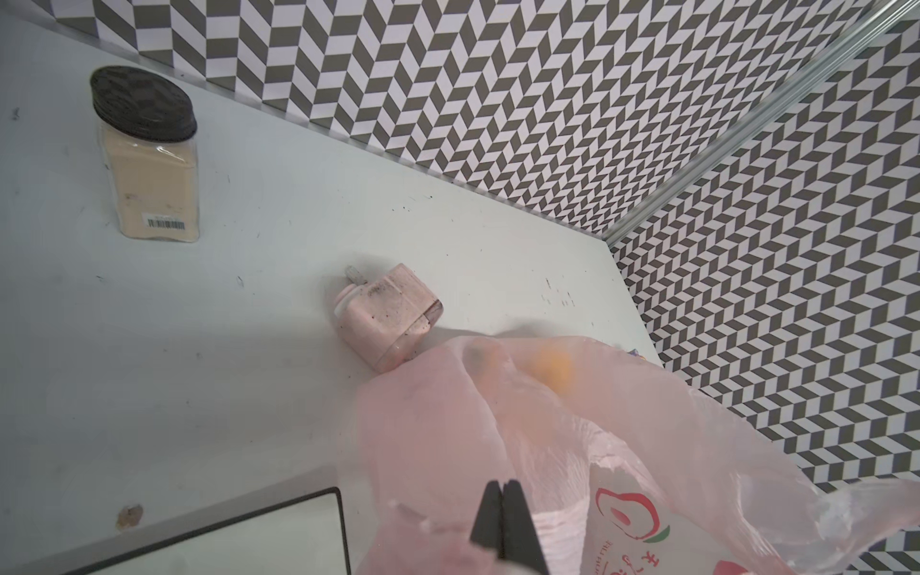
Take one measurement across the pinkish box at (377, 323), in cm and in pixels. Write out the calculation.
Real span ≈ 8.7 cm
Edges: (352, 348), (420, 281)
Span in pixels = √((420 - 352)² + (348 - 281)²) = 95 px
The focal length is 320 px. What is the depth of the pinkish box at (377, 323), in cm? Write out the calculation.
Distance from the camera = focal length · real span / span in pixels = 320 · 8.7 / 95 = 29.3 cm
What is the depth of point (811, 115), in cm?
59.3
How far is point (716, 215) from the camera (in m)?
0.702
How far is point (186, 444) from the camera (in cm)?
21.0
